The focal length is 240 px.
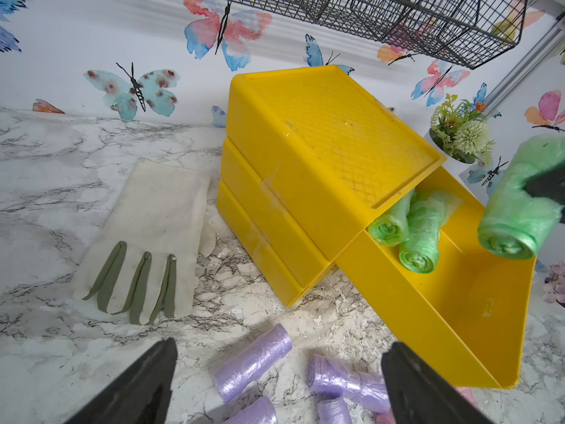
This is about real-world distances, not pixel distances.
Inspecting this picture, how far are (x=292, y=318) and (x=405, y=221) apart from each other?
0.207 m

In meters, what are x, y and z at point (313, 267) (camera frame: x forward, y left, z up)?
(0.264, -0.034, -0.058)

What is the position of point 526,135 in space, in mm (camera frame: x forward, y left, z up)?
(669, -670, 197)

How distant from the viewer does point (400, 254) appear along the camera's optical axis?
25.7 centimetres

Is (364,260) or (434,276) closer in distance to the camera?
(364,260)

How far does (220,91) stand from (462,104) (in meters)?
0.542

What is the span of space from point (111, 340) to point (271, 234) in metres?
0.225

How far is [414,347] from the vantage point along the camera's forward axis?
8.32 inches

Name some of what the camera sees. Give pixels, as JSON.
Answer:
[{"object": "yellow drawer", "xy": [448, 315]}]

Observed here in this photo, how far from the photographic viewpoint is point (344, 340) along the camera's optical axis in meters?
0.359

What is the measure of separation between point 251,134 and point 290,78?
3.30 inches

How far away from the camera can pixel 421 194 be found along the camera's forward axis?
0.288m

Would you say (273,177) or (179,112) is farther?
(179,112)

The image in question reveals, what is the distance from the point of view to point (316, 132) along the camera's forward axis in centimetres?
24.1

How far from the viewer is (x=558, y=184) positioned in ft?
0.552

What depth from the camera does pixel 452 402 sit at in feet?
0.198

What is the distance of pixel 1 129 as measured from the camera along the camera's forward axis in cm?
38.8

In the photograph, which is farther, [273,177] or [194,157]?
[194,157]
